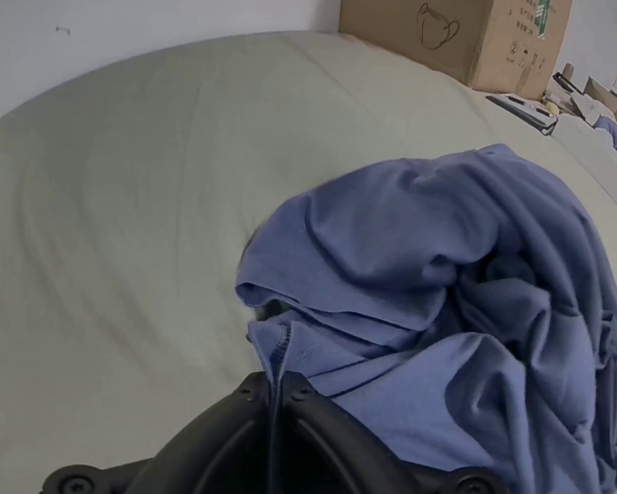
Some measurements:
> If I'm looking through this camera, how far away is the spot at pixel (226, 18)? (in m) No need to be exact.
0.67 m.
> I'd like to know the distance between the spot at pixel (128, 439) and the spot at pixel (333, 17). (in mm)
1203 mm.
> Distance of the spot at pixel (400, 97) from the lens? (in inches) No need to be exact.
15 in.
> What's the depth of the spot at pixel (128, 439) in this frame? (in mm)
100 mm.
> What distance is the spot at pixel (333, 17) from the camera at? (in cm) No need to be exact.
82 cm.
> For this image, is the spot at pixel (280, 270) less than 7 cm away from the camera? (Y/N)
N.
